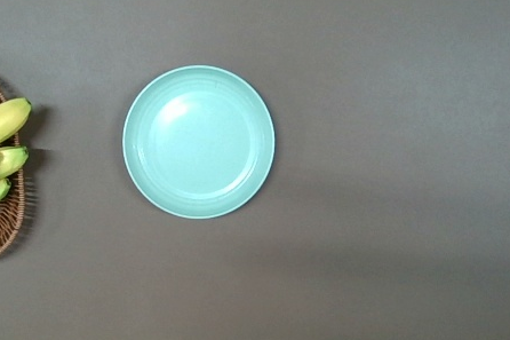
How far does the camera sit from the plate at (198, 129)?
about 59.2cm

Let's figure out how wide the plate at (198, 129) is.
about 19.8cm

